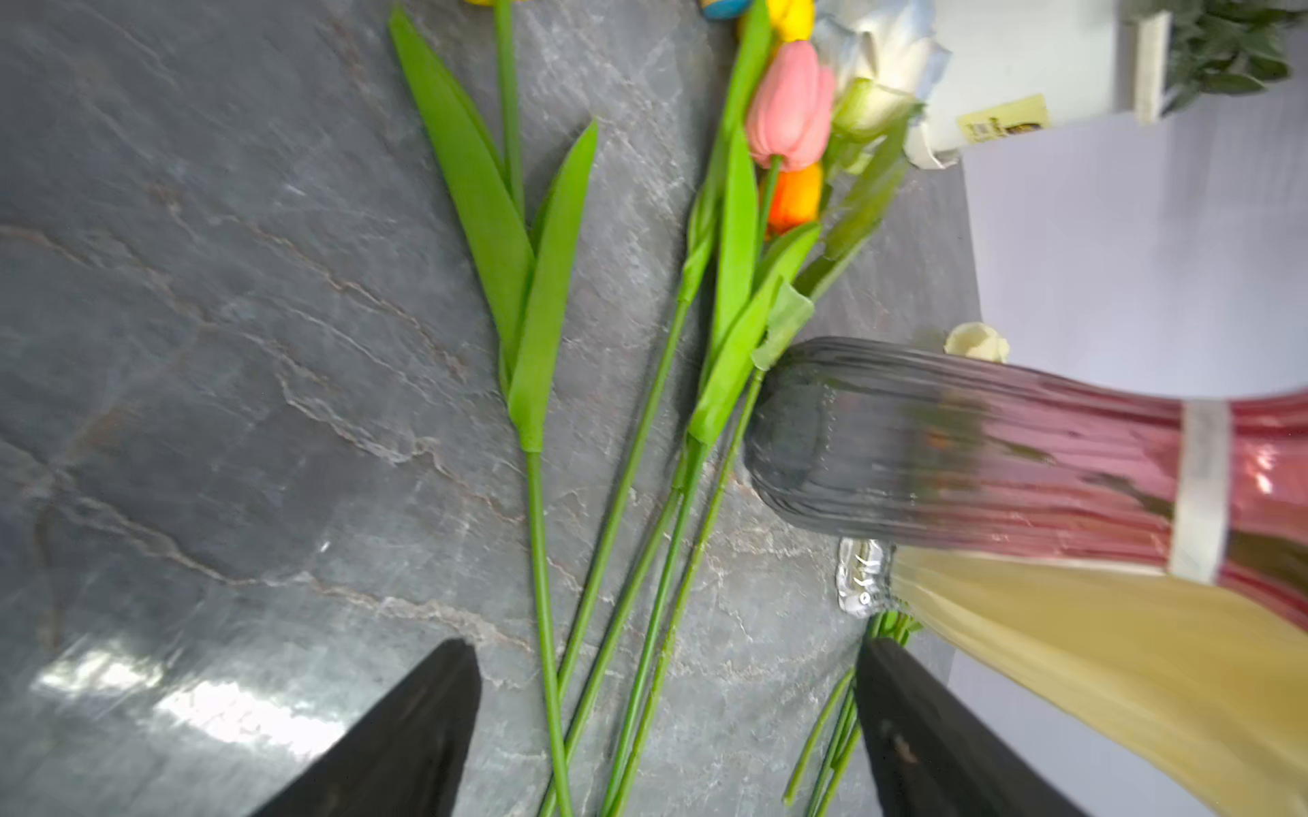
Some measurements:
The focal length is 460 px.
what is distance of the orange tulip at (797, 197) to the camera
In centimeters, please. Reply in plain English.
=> From the lens, the orange tulip at (797, 197) is about 21.6 cm away.
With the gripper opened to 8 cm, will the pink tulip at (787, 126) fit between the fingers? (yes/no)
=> yes
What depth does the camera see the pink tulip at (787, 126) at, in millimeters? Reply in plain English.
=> The estimated depth of the pink tulip at (787, 126) from the camera is 190 mm.
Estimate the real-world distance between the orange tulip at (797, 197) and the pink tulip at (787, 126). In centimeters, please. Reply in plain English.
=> A straight line from the orange tulip at (797, 197) to the pink tulip at (787, 126) would be 3.3 cm long.
